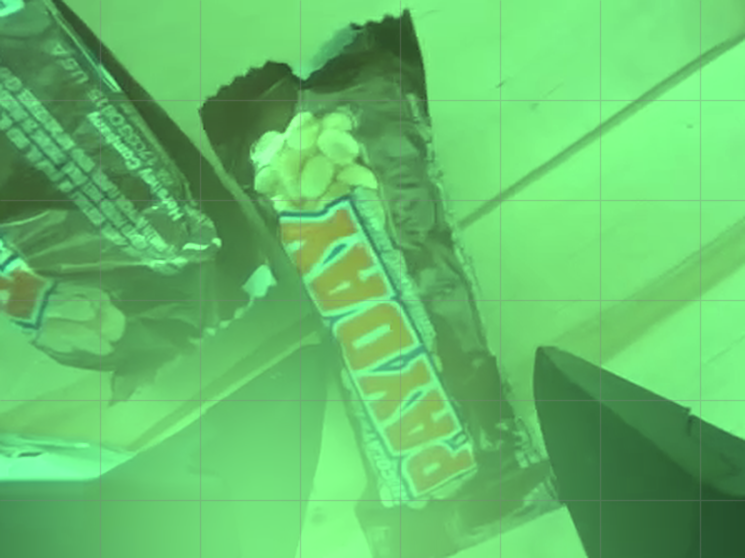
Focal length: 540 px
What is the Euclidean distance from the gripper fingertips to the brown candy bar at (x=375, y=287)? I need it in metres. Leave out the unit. 0.029
